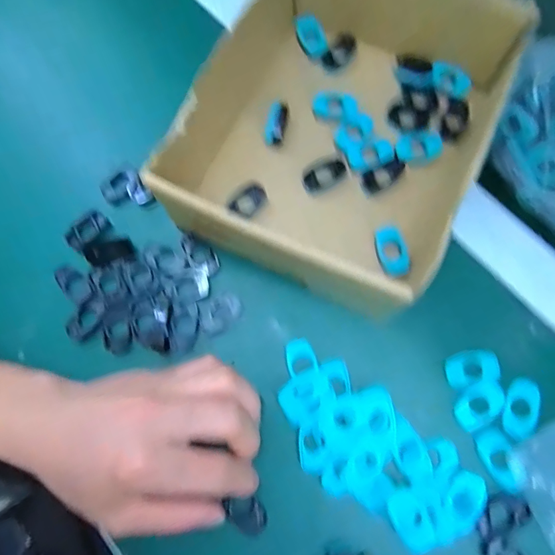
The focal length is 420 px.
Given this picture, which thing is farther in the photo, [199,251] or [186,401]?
[199,251]

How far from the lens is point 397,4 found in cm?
30.2

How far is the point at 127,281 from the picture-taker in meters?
0.290

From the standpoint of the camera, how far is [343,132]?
0.307 meters

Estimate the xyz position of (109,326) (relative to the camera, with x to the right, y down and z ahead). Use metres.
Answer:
(-0.114, 0.033, 0.283)

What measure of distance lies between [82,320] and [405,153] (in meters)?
0.255

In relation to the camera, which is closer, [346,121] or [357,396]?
[357,396]

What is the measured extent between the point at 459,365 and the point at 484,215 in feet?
0.352

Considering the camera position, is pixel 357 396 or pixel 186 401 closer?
pixel 186 401

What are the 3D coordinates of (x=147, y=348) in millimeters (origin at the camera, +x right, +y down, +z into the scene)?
(-86, 47, 278)

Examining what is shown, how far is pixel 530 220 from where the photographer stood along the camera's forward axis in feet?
0.970

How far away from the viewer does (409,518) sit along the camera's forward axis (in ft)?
0.773

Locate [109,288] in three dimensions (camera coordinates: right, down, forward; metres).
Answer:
(-0.116, 0.008, 0.289)

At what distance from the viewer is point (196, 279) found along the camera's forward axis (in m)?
0.285

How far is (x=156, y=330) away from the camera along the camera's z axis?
0.919ft

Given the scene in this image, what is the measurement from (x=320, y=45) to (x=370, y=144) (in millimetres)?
92

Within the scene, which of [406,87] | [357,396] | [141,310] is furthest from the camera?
[406,87]

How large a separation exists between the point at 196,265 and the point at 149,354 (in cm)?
6.7

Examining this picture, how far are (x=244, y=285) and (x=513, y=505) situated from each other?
209mm

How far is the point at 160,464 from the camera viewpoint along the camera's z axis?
206 millimetres

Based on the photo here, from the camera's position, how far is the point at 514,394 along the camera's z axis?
261 millimetres

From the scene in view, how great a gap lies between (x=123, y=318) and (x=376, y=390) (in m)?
0.173

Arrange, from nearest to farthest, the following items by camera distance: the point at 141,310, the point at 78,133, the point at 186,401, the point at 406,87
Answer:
the point at 186,401, the point at 141,310, the point at 406,87, the point at 78,133
